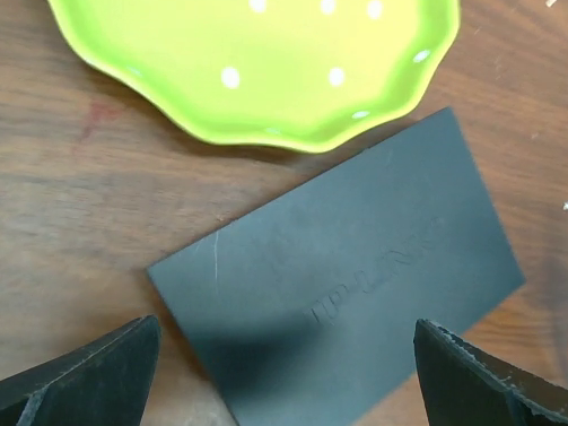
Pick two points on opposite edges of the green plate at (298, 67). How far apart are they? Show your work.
Physical span ≈ 14.9 cm
Edge pixels: (95, 67), (436, 67)
Span in the image = 436 - 95 = 341 px
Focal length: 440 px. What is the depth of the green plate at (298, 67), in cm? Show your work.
Depth = focal length × physical span / span in the image = 440 × 14.9 / 341 = 19.2 cm
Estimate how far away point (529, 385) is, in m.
0.091
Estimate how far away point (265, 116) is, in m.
0.191
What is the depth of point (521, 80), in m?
0.264
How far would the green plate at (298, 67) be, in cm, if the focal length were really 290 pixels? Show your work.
Depth = focal length × physical span / span in the image = 290 × 14.9 / 341 = 12.7 cm
